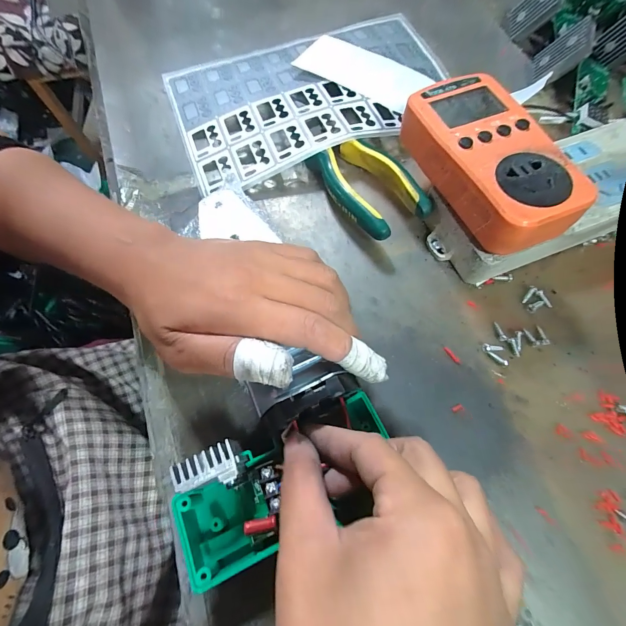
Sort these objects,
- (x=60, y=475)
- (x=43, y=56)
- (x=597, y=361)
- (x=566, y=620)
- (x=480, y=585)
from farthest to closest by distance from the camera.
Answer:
(x=43, y=56) → (x=60, y=475) → (x=597, y=361) → (x=566, y=620) → (x=480, y=585)

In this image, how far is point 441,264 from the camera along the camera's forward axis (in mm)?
250

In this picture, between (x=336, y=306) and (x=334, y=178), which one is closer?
(x=336, y=306)

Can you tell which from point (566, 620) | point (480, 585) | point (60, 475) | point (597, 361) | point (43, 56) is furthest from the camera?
point (43, 56)

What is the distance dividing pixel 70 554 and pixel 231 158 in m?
0.31

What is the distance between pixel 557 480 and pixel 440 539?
5.71 inches

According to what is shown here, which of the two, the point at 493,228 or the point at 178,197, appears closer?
the point at 493,228

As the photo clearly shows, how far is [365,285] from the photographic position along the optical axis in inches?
9.53

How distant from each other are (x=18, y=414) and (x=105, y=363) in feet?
0.26

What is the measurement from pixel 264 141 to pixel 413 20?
0.850 ft

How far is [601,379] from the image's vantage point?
0.22m

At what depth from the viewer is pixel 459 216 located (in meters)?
0.22

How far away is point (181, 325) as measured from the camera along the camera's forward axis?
0.17 m

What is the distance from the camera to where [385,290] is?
0.24 m

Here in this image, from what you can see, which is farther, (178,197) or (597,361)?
(178,197)

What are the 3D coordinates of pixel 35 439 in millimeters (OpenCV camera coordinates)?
(-222, 101, 265)

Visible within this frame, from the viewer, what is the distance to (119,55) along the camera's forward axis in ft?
1.19

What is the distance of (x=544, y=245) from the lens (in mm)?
221

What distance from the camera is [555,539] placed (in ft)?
0.61

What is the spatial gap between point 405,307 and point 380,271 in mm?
34

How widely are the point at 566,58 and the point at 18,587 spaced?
0.54 m

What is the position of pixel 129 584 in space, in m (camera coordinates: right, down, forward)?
(-0.135, 0.200, 0.245)

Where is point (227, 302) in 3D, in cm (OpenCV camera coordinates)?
(-4.2, -0.5, 16.3)
